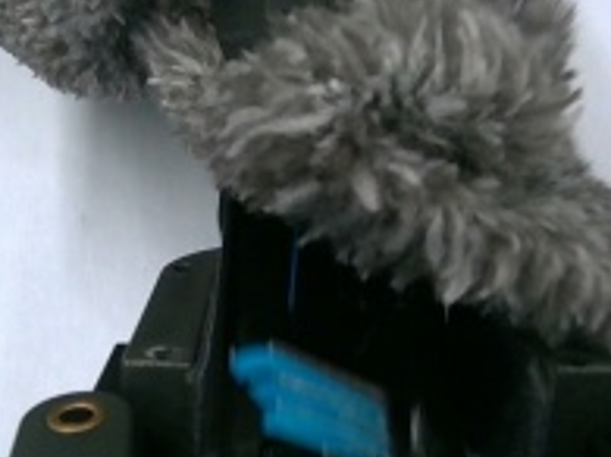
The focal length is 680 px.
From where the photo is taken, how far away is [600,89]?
0.208 m

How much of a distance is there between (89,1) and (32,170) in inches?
3.07

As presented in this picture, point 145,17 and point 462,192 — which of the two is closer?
point 462,192

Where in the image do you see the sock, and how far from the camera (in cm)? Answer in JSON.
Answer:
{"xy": [424, 142], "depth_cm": 6.9}

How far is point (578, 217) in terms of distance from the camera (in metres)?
0.073

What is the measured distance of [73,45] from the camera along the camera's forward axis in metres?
0.131

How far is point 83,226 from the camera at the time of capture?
0.578ft

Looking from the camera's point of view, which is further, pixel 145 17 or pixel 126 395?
pixel 145 17

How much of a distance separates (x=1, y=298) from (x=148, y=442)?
0.357ft

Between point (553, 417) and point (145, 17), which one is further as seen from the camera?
point (145, 17)

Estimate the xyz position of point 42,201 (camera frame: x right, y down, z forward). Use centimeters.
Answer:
(-7.1, -0.7, 18.0)

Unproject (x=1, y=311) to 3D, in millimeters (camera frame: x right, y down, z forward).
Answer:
(-75, 20, 162)

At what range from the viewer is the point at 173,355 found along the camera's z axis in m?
0.074

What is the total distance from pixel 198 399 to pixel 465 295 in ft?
0.099

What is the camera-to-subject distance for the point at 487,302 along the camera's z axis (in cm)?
7.0

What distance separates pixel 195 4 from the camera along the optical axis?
0.111m

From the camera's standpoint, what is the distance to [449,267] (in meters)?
0.068
